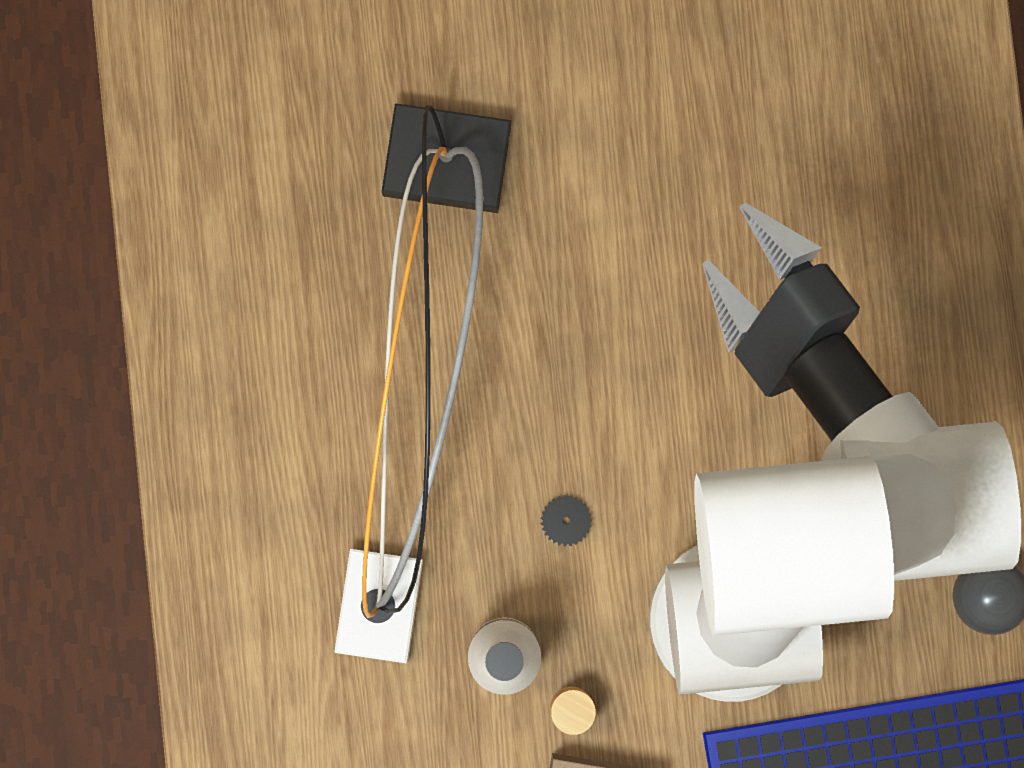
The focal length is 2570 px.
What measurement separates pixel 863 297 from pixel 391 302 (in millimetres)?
431

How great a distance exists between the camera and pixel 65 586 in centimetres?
304.3

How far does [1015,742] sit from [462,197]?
2.199 feet

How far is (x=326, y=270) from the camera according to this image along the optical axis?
2257mm

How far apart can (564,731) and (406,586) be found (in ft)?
0.603

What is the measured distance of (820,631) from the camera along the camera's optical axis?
6.731ft

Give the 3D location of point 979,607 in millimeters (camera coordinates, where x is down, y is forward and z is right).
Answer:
(189, 2176, 396)

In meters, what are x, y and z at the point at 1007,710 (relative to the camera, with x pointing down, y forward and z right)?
(0.281, 2.214, 0.427)

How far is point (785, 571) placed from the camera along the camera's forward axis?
1.635m

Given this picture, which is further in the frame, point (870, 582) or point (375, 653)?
point (375, 653)

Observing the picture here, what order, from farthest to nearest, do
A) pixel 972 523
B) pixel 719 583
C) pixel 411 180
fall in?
1. pixel 411 180
2. pixel 972 523
3. pixel 719 583

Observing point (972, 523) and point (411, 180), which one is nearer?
point (972, 523)

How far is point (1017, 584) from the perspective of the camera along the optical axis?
2.179 meters

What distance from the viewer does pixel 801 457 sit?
224.6cm

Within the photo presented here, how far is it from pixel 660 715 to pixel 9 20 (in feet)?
4.411

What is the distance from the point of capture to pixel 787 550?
1635 millimetres

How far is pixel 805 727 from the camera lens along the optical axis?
2.216 meters
